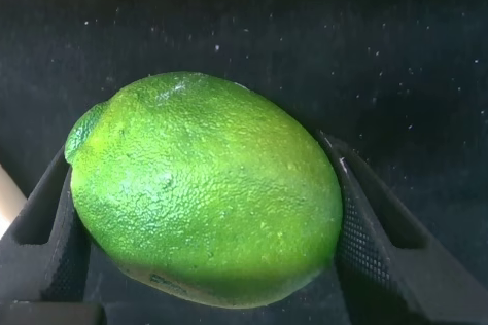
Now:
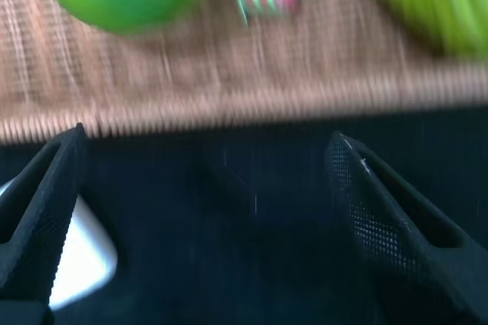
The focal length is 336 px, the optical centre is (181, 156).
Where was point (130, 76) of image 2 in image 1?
out of view
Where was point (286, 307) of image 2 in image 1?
[313, 304]
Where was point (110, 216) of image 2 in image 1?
[15, 155]
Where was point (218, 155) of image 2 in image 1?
[205, 39]
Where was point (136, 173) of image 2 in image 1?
[51, 75]
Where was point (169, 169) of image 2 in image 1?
[112, 67]
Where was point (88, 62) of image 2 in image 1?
out of view
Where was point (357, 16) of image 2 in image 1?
out of view
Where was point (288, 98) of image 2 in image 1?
out of view
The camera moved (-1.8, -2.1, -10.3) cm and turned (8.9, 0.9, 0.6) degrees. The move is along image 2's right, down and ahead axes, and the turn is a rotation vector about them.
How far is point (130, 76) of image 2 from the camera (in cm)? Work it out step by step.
In image 1: out of view, so can't triangulate
Depth by eye: about 20.5 cm
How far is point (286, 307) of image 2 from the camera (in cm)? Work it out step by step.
In image 1: (313, 304)
Lens distortion: small
Without the rotation = (313, 304) rotated by (-8.9, -0.9, -0.6) degrees = (320, 369)
Parallax in y = 369 - 307 = 62 px
Pixels from centre = 369 - 156 = 213 px
Depth = (focal length * move down - pixels from centre * move ahead) / parallax = (336 * (-2.1) - 213 * (-10.3)) / 62 = (-705.6 - (-2193.9)) / 62 = 1488.3 / 62 = 24.0 cm
